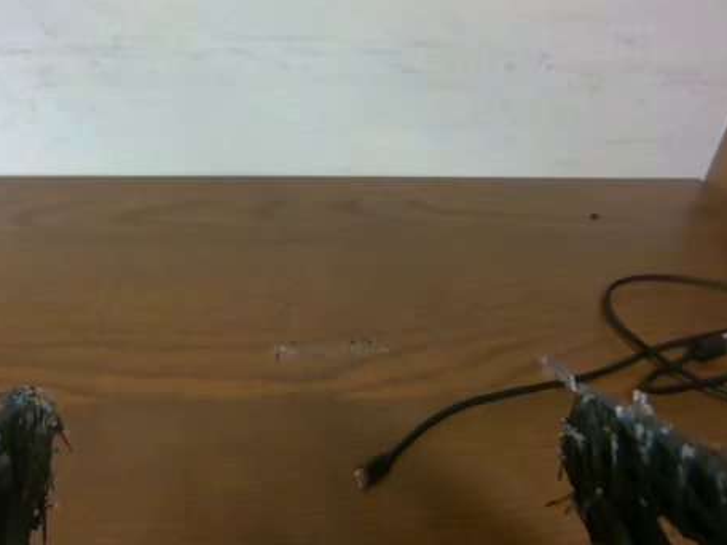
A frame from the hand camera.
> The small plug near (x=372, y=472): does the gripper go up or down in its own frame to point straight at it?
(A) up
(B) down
B
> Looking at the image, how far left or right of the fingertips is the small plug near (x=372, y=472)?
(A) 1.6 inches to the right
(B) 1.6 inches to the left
A
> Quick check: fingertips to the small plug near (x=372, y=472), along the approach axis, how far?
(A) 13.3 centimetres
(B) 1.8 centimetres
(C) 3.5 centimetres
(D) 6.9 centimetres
A
